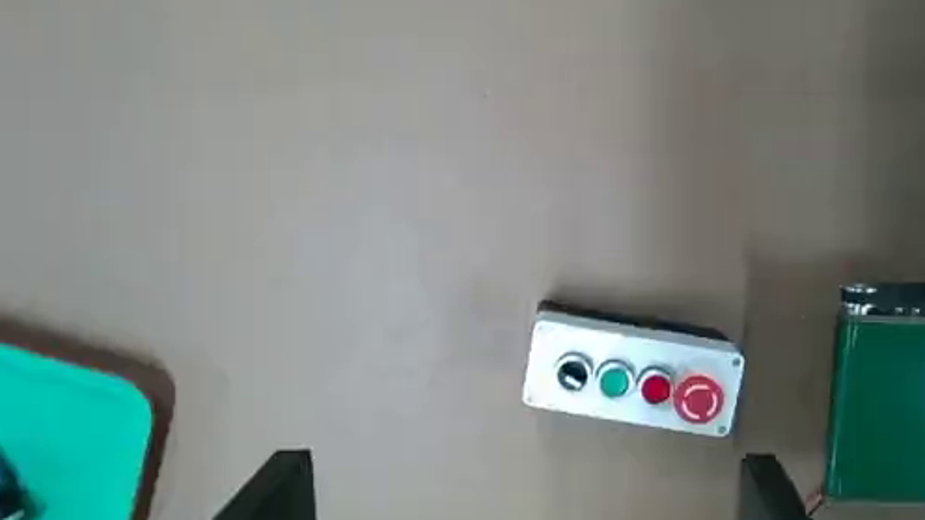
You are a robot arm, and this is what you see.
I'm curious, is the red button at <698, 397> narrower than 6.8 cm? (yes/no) yes
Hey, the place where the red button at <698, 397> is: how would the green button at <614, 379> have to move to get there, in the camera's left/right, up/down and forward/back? 6.5 cm right / 1.3 cm down / 0.6 cm back
